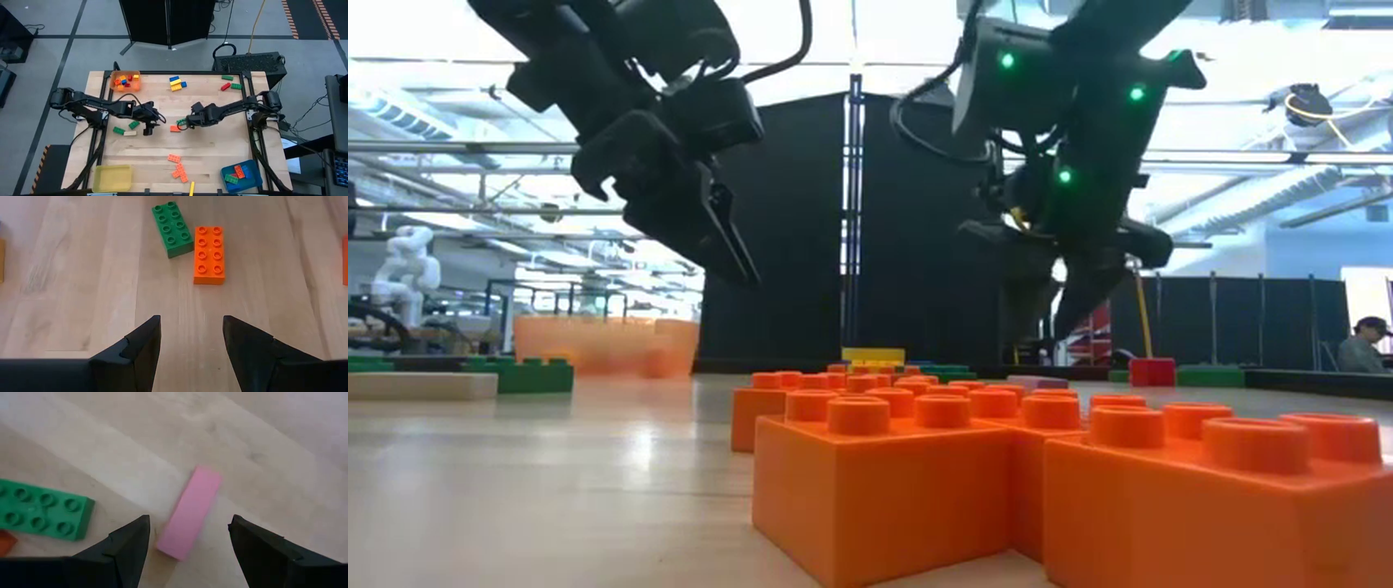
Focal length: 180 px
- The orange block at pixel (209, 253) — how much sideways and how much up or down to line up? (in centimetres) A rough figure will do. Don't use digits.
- right: three centimetres / up: three centimetres
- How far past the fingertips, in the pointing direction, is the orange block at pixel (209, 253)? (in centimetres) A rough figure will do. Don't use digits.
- ten centimetres
